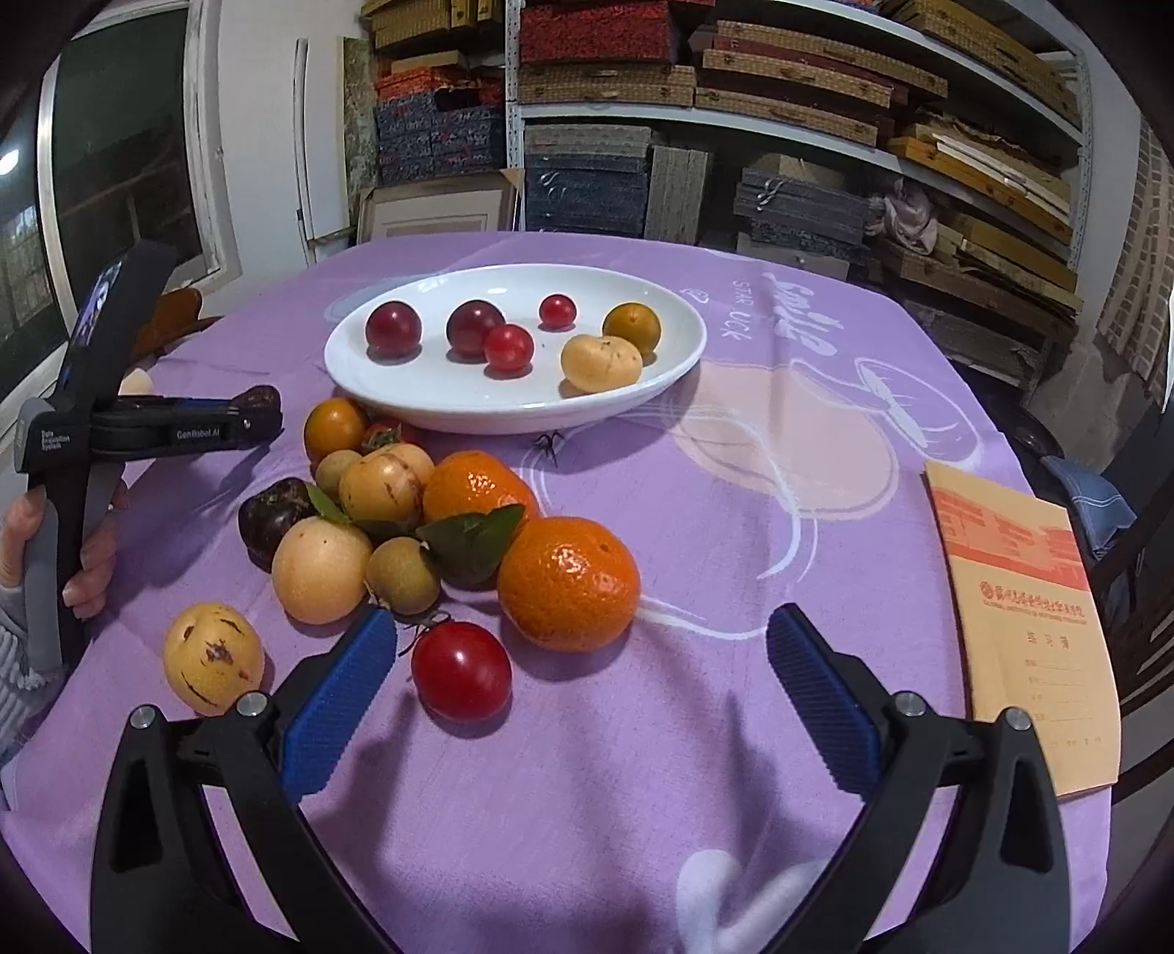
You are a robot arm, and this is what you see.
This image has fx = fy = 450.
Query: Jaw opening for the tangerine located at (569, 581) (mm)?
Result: 45
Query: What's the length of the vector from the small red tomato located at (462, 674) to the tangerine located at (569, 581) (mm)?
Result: 43
